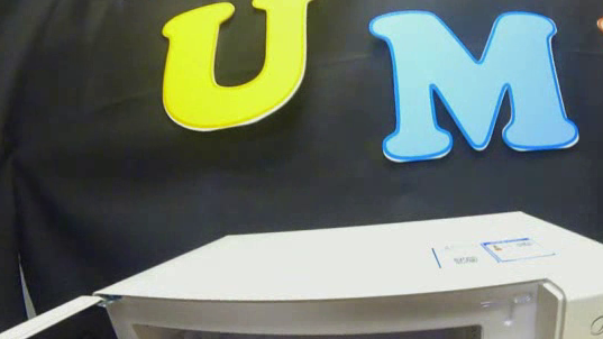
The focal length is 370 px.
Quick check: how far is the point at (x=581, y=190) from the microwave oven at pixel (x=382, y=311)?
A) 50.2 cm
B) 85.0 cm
A)
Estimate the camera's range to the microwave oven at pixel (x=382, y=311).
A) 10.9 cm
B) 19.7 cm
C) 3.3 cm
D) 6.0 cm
B)
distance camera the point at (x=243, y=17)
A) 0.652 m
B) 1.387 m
A)
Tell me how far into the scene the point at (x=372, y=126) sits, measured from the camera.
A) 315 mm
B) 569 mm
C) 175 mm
B)
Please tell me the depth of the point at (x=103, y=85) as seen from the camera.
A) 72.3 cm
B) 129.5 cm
A)
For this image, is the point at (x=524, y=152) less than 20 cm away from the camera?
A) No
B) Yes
A)
